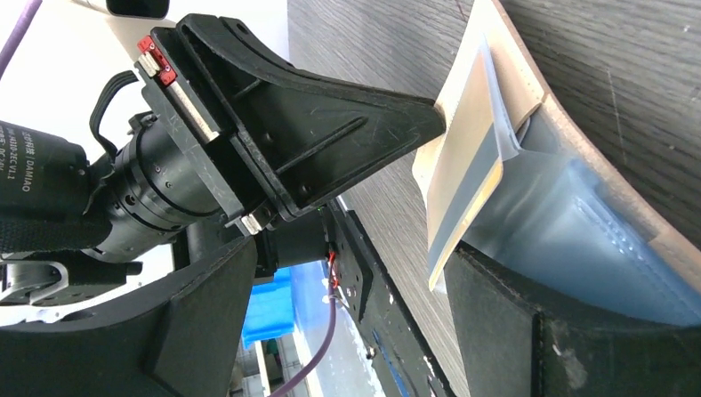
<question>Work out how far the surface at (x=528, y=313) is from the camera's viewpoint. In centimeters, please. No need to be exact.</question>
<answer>8 cm</answer>
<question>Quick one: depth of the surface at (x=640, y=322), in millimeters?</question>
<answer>67 mm</answer>
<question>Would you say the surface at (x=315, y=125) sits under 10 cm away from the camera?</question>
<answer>No</answer>
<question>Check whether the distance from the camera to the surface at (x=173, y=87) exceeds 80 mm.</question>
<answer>Yes</answer>
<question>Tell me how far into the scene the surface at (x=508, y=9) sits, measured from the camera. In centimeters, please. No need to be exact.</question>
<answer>13 cm</answer>
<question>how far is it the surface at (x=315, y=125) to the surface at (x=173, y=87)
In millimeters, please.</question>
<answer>62 mm</answer>
